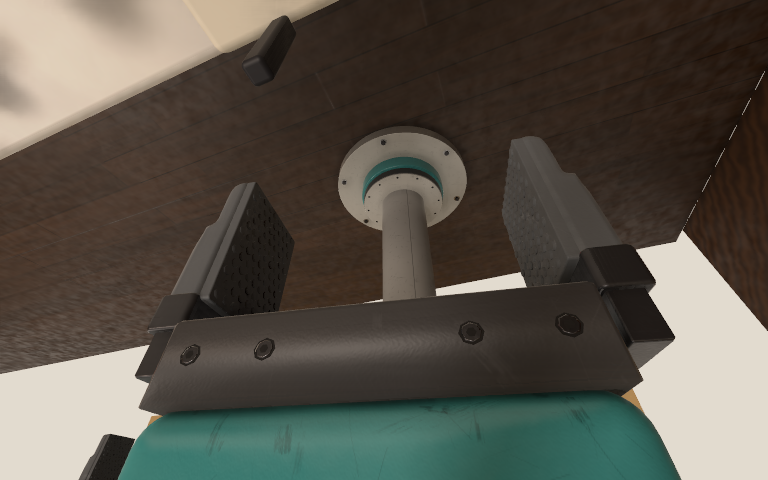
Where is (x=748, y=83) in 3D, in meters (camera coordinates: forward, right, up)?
(1.058, 1.222, 0.525)

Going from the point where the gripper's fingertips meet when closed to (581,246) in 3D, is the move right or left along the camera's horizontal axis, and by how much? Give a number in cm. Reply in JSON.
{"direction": "right", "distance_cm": 4.7}

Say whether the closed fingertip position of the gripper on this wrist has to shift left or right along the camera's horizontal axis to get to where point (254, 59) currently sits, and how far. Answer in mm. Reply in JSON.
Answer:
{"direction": "left", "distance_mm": 69}

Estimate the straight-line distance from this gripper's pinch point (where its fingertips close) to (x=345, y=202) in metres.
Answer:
1.281

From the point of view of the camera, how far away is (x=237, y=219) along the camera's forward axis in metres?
0.110

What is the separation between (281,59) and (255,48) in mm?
15

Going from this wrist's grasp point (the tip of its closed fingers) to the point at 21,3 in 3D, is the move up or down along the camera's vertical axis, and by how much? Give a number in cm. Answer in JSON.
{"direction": "up", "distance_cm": 18.8}

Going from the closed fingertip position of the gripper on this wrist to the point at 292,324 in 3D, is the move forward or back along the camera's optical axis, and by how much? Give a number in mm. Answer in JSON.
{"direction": "back", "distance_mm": 60}

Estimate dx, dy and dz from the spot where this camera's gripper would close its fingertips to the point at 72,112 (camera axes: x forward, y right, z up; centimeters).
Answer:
(21.8, -34.5, 12.4)

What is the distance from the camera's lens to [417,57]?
3.245ft

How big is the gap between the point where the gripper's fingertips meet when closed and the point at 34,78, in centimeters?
43.0

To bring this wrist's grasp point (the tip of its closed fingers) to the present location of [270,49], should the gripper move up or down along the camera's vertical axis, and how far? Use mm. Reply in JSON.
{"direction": "up", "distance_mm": 89}

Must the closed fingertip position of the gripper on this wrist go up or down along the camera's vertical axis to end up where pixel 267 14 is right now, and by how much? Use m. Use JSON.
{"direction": "up", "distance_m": 0.144}

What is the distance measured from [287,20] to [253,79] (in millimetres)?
68

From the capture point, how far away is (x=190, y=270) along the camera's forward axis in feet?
0.317

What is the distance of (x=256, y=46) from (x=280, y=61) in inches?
0.55

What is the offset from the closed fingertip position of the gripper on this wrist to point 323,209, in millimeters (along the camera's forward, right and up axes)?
(1355, -285, 126)

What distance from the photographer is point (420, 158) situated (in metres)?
1.220

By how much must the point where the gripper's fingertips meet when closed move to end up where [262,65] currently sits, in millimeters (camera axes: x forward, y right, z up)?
(37, -65, 75)

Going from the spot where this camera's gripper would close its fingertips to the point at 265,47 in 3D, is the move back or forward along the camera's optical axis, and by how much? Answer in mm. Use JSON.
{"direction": "forward", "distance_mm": 43}
